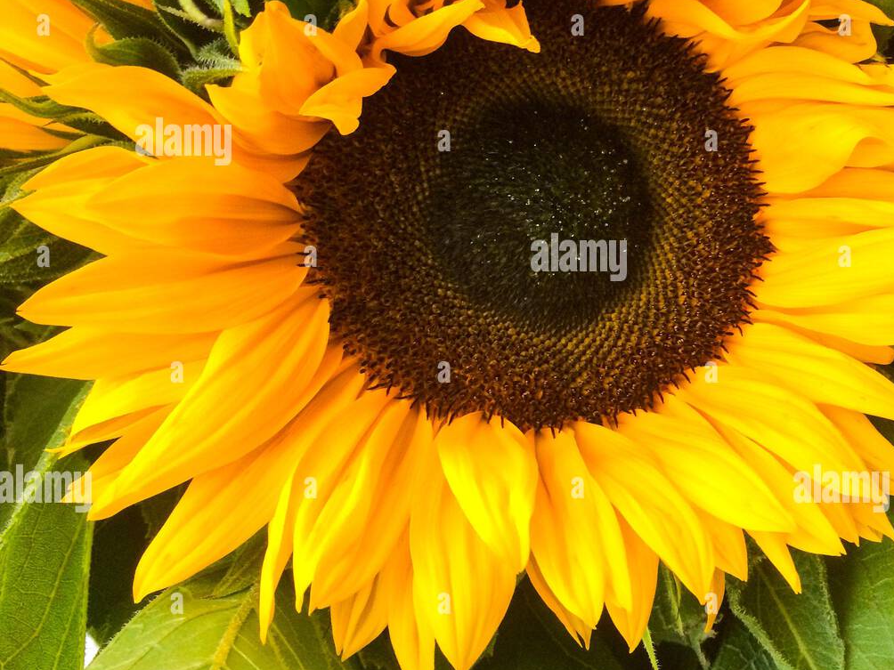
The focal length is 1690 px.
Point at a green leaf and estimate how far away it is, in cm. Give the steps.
Position in the image: (220, 648)
Edge pixels: (102, 649), (357, 668)
Size in pixels = sqrt((357 - 102)^2 + (668 - 649)^2) = 256 px
Real size ≈ 4.5 cm
Distance = focal length * real size / size in pixels = 1690 * 4.5 / 256 = 29.7 cm
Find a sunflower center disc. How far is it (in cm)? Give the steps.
Position in the image: (539, 221)
Edge pixels: (323, 290), (747, 151)
Size in pixels = sqrt((747 - 323)^2 + (290 - 151)^2) = 446 px
Real size ≈ 8.2 cm
Distance = focal length * real size / size in pixels = 1690 * 8.2 / 446 = 31.1 cm
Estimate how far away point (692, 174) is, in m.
0.317
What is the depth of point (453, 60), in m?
0.296
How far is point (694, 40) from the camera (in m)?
0.308
